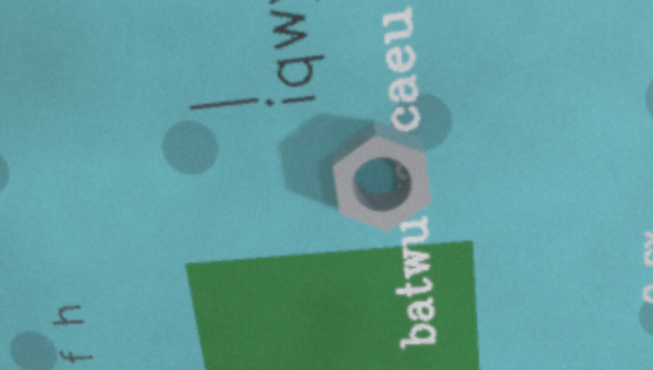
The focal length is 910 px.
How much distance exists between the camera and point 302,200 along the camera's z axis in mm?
211

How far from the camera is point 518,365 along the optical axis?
225 mm

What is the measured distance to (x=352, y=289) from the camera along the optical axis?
21.9 cm

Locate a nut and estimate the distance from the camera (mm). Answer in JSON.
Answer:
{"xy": [387, 202], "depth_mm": 204}

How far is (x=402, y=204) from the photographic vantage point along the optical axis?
0.199 meters

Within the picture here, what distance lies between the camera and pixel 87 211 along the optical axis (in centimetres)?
21.4

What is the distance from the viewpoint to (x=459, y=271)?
216 millimetres

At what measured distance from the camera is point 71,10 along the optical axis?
0.643ft

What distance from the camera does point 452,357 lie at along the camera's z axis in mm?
225
